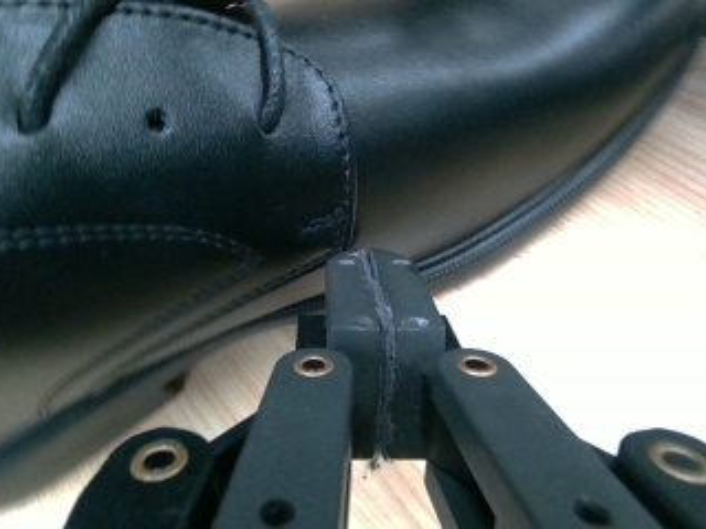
### What's farther from the viewpoint: the surface at (583, 80) or the surface at (250, 166)? Tell me briefly.
The surface at (583, 80) is farther.

### Which is at less depth: the surface at (29, 40) or the surface at (314, 287)? Tell me briefly.
The surface at (29, 40) is nearer.

### Work out how far the surface at (329, 173) is from the camera's viewpoint. [centimeters] Tell me briefly.
9.0 cm, roughly.

### Does the surface at (393, 344) appear deeper in the image than the surface at (530, 307)? (Y/N)
N

### For the log: distance between the surface at (583, 80) and the surface at (393, 344) in centimeters? Tell me briefly.
Roughly 10.5 cm in a straight line.

